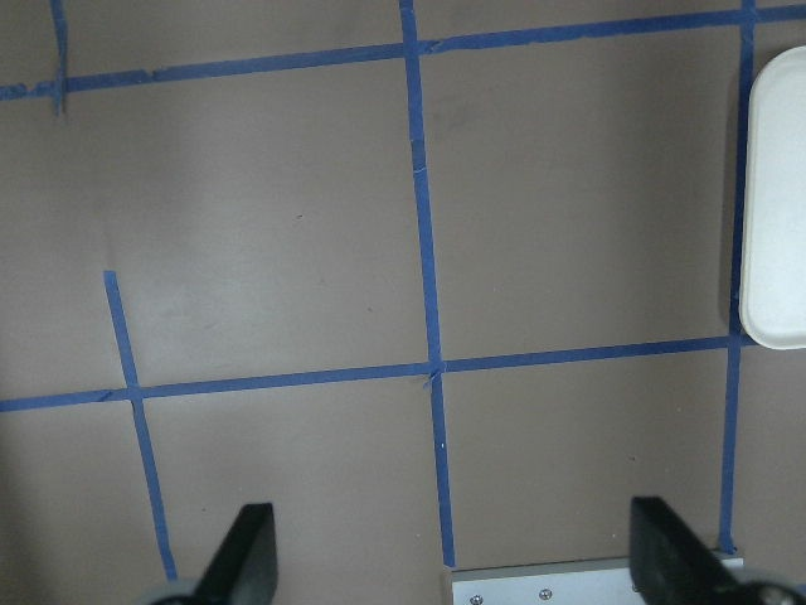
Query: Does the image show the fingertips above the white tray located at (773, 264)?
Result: No.
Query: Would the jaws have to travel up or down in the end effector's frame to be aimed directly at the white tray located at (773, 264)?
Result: Up.
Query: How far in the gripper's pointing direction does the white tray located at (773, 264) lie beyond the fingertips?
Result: Around 0.298 m.
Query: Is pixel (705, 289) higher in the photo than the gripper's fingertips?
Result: Yes.
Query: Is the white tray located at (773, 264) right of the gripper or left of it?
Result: Right.
